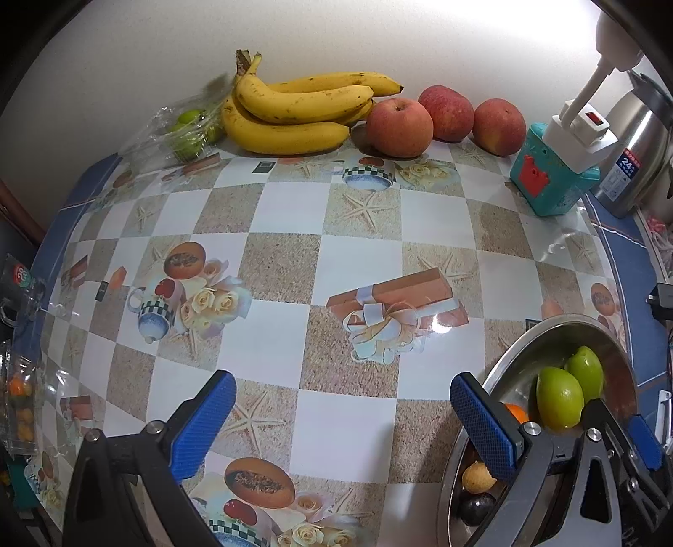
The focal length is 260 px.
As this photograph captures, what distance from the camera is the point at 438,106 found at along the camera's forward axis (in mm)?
224

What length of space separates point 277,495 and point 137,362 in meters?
0.165

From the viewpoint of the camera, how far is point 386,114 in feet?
0.674

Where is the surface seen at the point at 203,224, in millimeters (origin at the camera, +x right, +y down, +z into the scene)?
(-136, -71, 224)

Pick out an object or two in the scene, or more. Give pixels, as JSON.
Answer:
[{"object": "teal box", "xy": [551, 177]}]

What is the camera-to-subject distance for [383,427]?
0.153m

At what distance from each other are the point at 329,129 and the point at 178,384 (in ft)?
0.918

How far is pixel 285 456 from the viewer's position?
14.7 centimetres

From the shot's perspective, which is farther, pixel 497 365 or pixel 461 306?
pixel 461 306

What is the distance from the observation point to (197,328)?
18.5cm

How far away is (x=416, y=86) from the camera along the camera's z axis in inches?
10.25

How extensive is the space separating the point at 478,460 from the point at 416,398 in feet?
0.212

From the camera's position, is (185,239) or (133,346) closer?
(133,346)

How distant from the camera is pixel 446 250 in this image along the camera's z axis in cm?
19.9

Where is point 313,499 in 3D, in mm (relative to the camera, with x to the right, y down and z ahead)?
(-18, 137, 134)

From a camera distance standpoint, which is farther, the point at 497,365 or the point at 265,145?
the point at 265,145

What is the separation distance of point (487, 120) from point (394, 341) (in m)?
0.287

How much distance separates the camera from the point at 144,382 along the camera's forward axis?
168 mm
